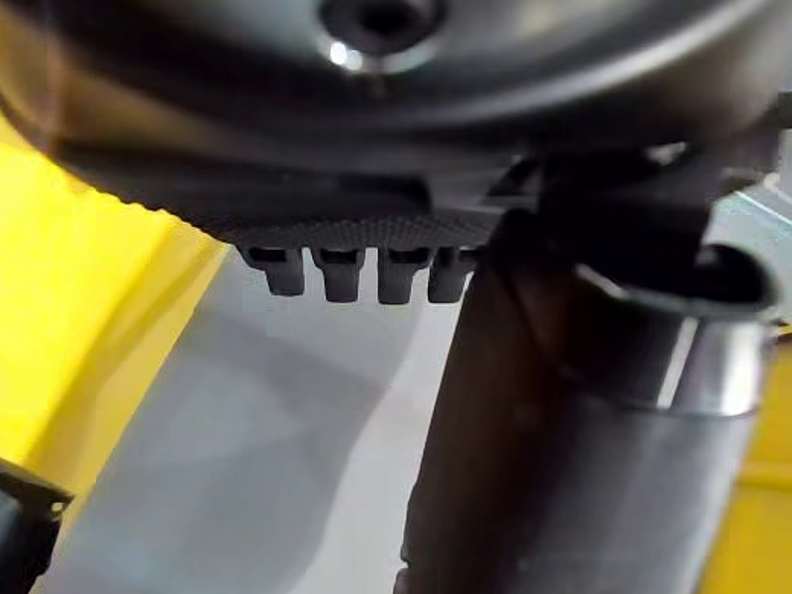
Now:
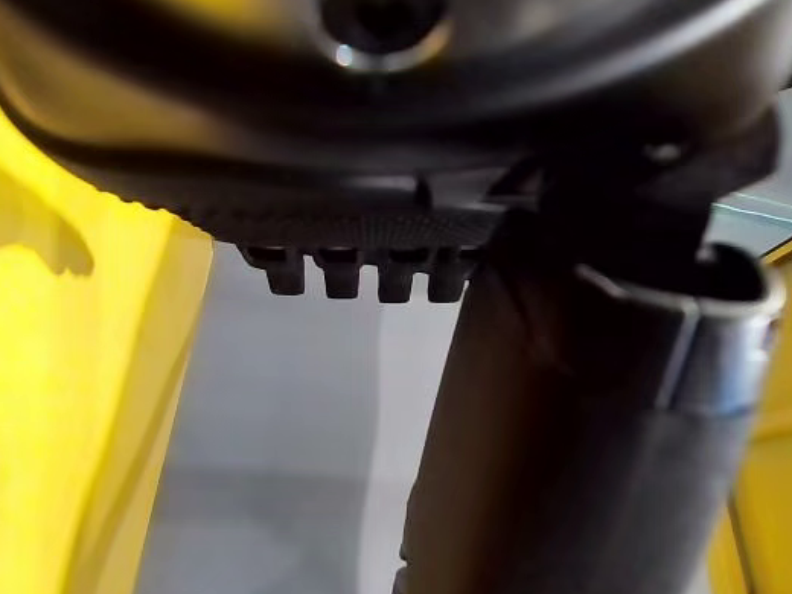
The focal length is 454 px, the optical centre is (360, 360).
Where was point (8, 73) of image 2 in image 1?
on the gripper
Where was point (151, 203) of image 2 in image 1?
on the gripper
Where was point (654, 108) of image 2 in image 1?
on the gripper
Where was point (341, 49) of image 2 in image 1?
moved
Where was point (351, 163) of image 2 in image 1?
on the gripper
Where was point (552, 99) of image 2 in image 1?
on the gripper
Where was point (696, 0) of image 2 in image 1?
on the gripper
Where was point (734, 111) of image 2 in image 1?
on the gripper
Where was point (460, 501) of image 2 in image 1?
on the gripper
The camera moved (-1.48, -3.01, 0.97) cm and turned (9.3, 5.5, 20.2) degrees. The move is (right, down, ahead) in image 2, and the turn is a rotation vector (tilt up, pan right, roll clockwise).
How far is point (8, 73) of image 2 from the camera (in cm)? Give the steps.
In image 1: it moves with the camera, so can't triangulate
Estimated depth ≈ 4.6 cm
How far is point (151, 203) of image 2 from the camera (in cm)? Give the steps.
In image 1: it moves with the camera, so can't triangulate
Estimated depth ≈ 6.1 cm
